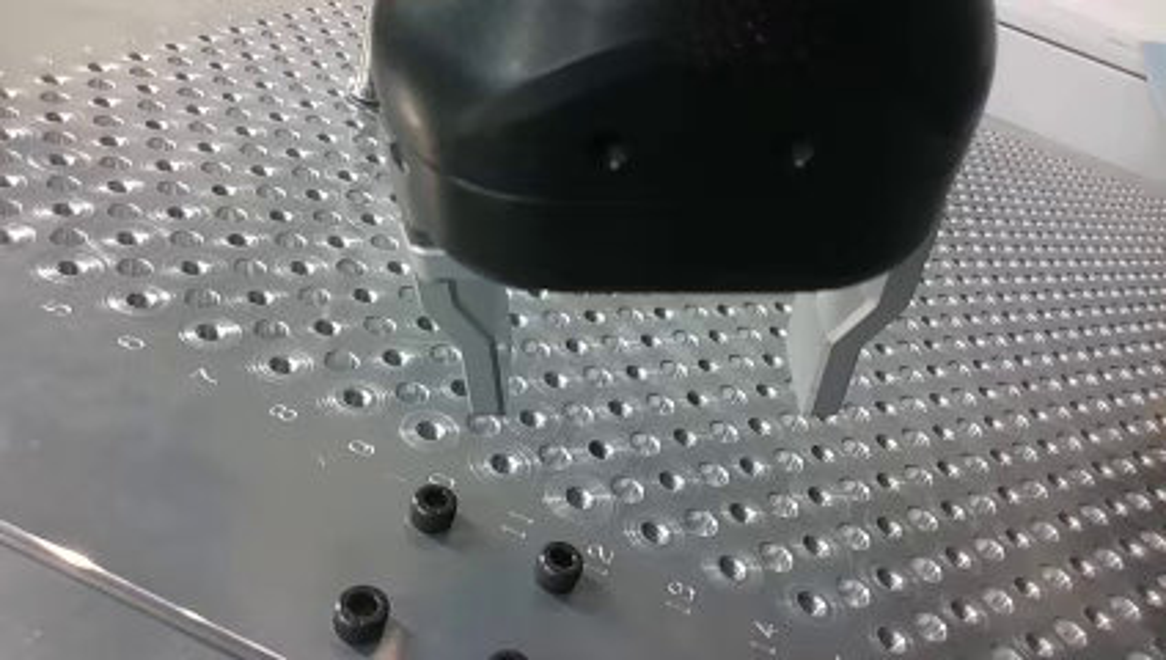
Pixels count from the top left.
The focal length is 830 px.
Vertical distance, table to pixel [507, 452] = 0mm
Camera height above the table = 140mm
